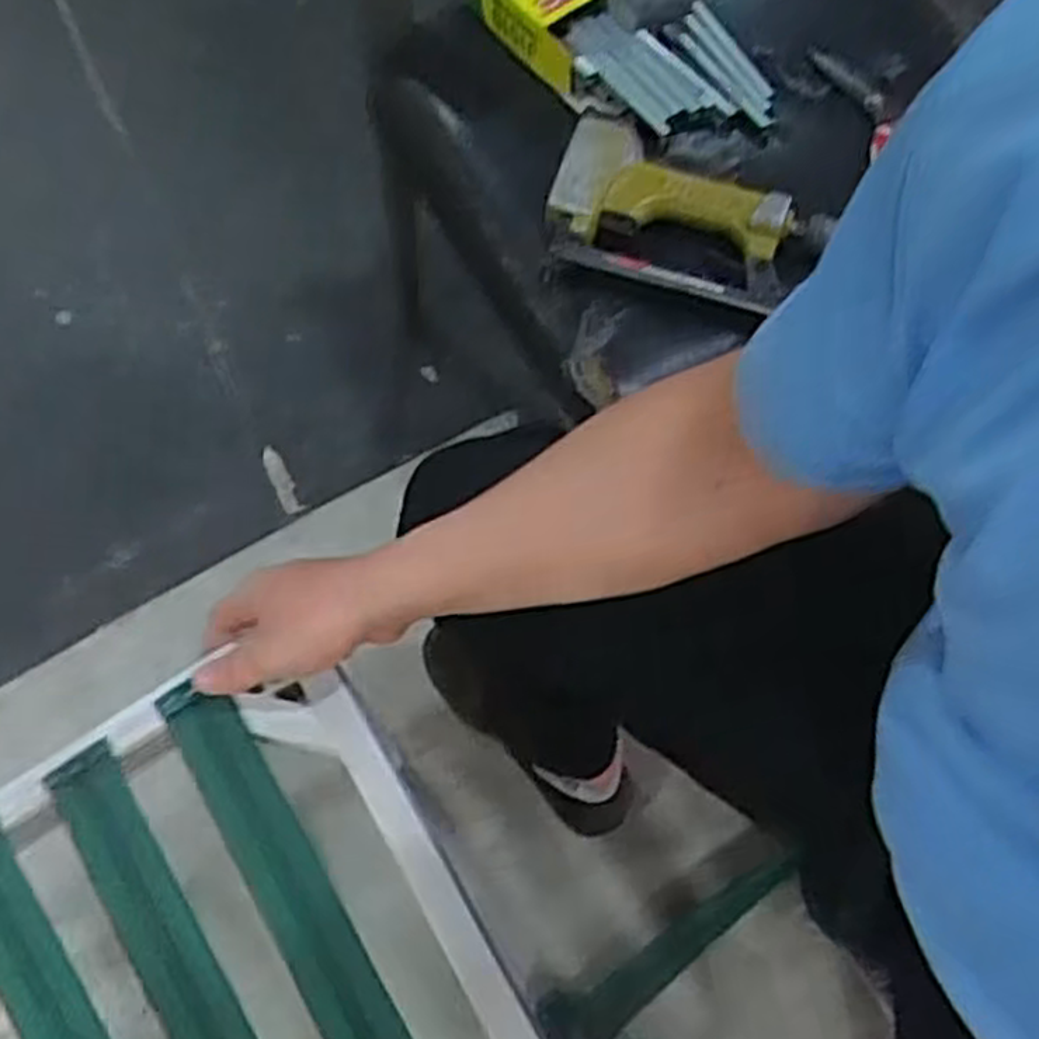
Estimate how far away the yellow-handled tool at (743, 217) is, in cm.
73.4
